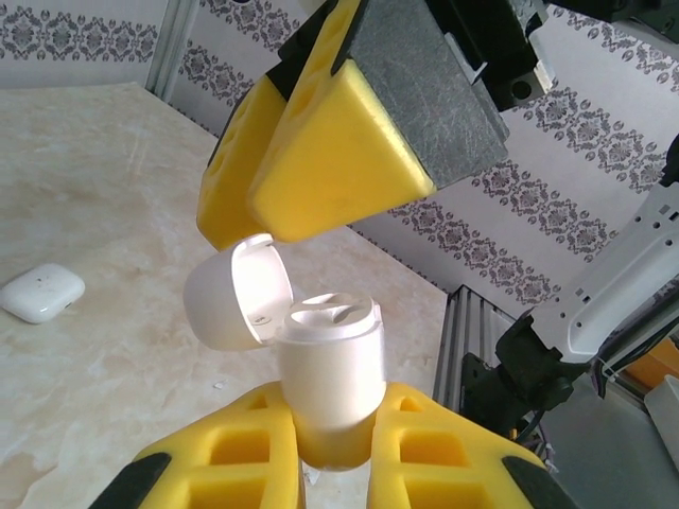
Distance of the surface at 61,66 from the lens?
Answer:
63.5 centimetres
Tell me how far into the scene the surface at 598,91 sits, measured from the camera.
Answer:
62.8 centimetres
I'd like to know the distance between the surface at 61,66 and the surface at 598,91.
Answer:
82.4 centimetres
For the surface at 488,101 and the surface at 357,288, whose distance to the camera is larger?
Answer:
the surface at 357,288
Give me the range from the camera to the surface at 627,369.
Answer:
84.7 centimetres
What is the depth value of the surface at 387,466?
Answer:
6.1 centimetres
distance from camera to the surface at 657,52?
Answer:
58.9 centimetres
